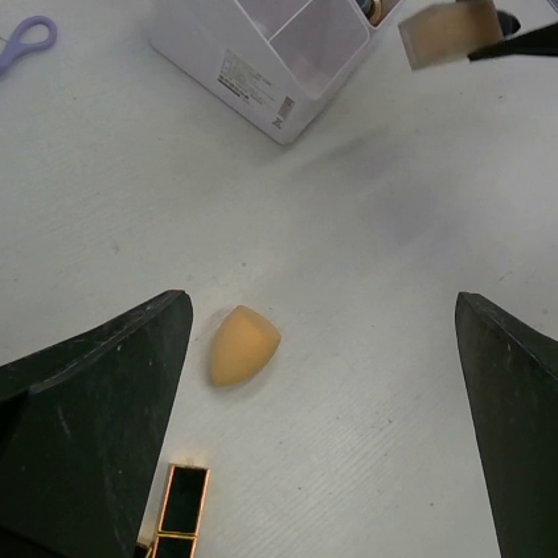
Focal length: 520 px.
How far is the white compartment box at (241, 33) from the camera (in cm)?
41.0
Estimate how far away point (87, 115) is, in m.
0.381
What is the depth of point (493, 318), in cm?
11.9
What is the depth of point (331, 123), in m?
0.463
